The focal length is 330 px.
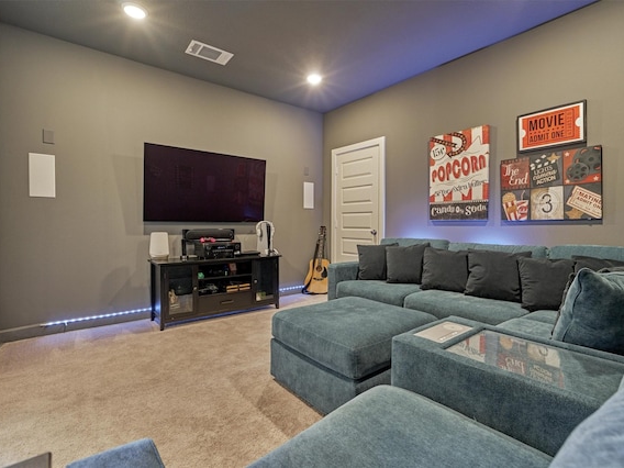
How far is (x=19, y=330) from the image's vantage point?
10.1 ft

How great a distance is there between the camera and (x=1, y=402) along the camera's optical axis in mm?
1988

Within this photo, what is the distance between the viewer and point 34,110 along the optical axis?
10.3ft

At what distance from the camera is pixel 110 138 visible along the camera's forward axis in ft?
11.6

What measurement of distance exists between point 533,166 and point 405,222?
148 centimetres

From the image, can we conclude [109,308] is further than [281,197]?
No

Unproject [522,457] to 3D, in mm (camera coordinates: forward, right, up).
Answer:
(815, 522, -554)

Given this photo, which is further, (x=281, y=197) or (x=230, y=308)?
(x=281, y=197)

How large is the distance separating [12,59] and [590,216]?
203 inches

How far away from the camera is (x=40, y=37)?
3.15m

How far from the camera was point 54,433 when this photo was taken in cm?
169

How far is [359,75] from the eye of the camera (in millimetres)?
3915

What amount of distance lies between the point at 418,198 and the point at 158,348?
3.13 meters

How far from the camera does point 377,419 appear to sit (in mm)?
986

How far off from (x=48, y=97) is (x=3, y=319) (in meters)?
2.08

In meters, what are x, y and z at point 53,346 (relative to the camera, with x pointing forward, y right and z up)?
(2.90, -2.21, -0.96)

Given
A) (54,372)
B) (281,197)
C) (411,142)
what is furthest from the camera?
(281,197)

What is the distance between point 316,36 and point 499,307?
279 centimetres

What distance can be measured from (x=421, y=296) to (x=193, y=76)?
11.7 feet

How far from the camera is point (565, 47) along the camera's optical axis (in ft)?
9.18

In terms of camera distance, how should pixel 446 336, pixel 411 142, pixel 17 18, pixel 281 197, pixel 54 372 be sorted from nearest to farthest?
1. pixel 446 336
2. pixel 54 372
3. pixel 17 18
4. pixel 411 142
5. pixel 281 197

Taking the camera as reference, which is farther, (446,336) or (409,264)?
(409,264)

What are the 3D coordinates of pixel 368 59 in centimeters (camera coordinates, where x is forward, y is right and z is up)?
(354, 61, 186)
